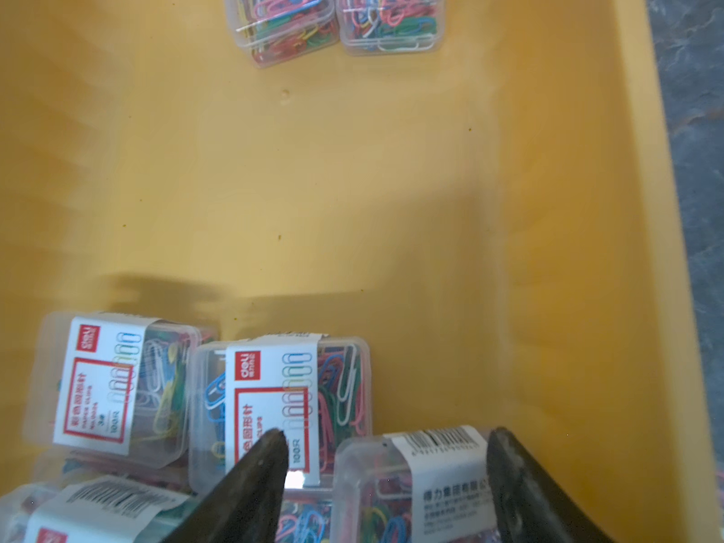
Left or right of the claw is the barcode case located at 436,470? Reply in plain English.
Relative to my fingers, the barcode case located at 436,470 is on my right.
